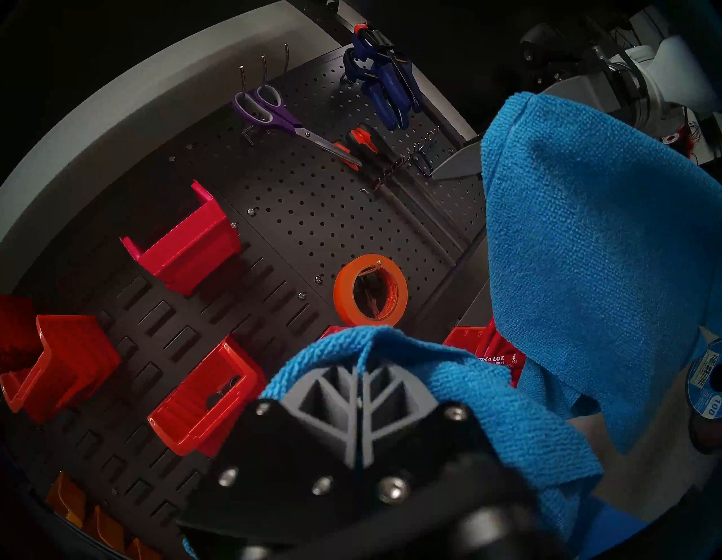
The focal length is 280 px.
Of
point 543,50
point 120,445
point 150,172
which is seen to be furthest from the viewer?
point 150,172

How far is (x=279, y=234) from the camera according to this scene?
1.430 feet

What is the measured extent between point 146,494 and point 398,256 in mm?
558

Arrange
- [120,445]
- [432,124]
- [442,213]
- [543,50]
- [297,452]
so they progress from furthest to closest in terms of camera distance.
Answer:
[432,124] > [442,213] > [120,445] > [543,50] > [297,452]

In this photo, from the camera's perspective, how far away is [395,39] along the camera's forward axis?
0.360 metres

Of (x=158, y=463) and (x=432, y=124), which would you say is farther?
(x=432, y=124)

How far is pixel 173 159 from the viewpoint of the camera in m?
0.394

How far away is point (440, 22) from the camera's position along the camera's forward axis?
1.055 ft

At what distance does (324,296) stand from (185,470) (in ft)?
1.089

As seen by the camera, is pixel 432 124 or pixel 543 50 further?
pixel 432 124

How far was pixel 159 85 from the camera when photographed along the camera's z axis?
19.61 inches

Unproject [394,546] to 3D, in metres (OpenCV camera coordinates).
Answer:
(0.006, 0.048, 0.042)

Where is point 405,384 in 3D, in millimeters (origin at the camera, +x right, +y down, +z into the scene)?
(15, 34, 89)

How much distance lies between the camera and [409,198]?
1.654ft

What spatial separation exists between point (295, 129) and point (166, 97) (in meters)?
0.392

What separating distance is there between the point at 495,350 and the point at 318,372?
35.9cm

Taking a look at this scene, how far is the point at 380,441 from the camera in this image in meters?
0.068

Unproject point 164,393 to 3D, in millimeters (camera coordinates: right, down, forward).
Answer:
(-274, 158, 346)

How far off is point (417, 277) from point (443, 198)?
18.4 centimetres

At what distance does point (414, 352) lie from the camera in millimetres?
112

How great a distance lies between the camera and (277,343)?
40.9 centimetres

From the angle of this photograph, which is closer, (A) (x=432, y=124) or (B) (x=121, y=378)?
(B) (x=121, y=378)

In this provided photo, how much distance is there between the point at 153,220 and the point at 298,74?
387 mm
